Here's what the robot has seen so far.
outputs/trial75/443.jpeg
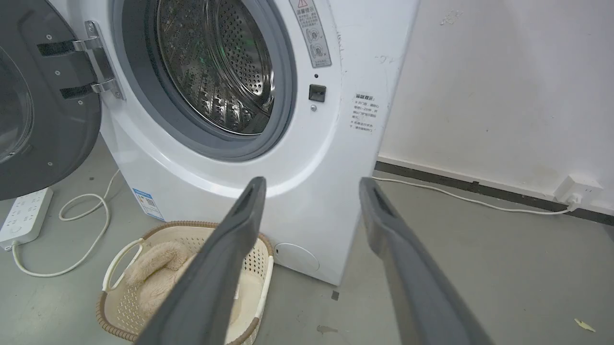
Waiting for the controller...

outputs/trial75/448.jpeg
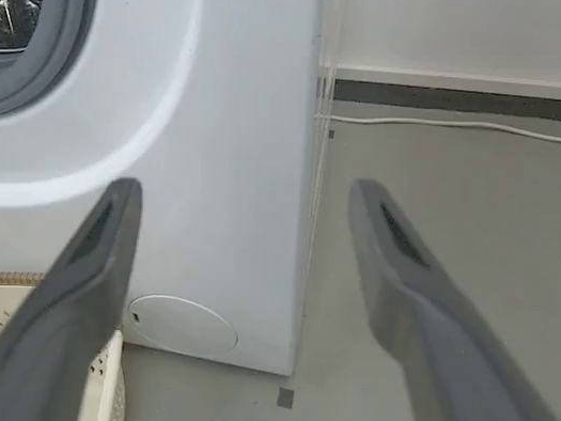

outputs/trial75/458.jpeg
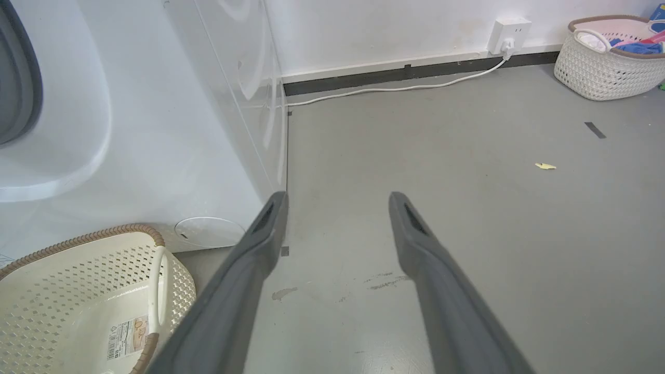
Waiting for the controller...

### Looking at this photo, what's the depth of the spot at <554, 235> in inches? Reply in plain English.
It's about 18.8 inches away.

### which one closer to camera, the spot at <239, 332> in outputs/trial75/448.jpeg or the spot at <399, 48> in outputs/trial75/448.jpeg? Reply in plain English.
It looks like the spot at <239, 332> in outputs/trial75/448.jpeg is nearer.

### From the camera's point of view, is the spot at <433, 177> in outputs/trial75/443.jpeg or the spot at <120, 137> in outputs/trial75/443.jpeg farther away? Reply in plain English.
That would be the spot at <433, 177> in outputs/trial75/443.jpeg.

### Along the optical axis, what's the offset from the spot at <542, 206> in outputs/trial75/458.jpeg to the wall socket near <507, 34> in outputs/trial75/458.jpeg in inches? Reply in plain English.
Estimated 8.0 inches.

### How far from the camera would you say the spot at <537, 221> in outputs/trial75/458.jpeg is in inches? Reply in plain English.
Roughly 19.7 inches.

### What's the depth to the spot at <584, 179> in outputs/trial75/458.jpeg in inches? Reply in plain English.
Close to 21.6 inches.

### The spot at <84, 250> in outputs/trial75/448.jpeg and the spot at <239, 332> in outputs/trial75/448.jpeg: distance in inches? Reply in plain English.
Straight line: 17.3 inches.

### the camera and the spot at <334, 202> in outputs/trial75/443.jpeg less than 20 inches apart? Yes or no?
yes

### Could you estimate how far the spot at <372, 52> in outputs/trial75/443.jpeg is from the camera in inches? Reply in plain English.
The camera is 9.9 inches from the spot at <372, 52> in outputs/trial75/443.jpeg.

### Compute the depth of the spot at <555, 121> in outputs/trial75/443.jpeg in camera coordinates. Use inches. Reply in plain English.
25.8 inches, roughly.

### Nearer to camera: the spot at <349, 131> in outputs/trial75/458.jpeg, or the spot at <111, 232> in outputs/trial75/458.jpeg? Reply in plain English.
The spot at <111, 232> in outputs/trial75/458.jpeg is the nearer one.

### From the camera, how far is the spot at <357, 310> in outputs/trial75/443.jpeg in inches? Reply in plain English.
I'd estimate 21.8 inches.

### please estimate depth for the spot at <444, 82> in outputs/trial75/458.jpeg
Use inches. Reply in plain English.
Looks like 31.2 inches.

